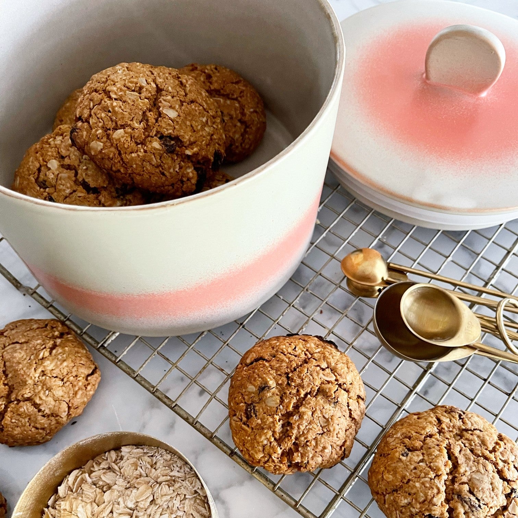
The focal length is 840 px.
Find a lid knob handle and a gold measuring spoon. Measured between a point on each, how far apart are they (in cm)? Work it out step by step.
Lid knob handle: at (465, 59), depth ≈ 48.3 cm
Gold measuring spoon: at (405, 337), depth ≈ 48.5 cm
Difference across the image ≈ 16.3 cm
Depth difference = 48.5 − 48.3 = 0.2 cm
Straight-line distance = √(difference across the image² + depth difference²) = √(16.3² + 0.2²) = 16.3 cm
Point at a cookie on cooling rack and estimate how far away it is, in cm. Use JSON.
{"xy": [296, 404], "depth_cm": 42.8}
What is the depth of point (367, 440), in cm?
47.2
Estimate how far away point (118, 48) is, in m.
0.500
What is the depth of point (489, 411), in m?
0.468
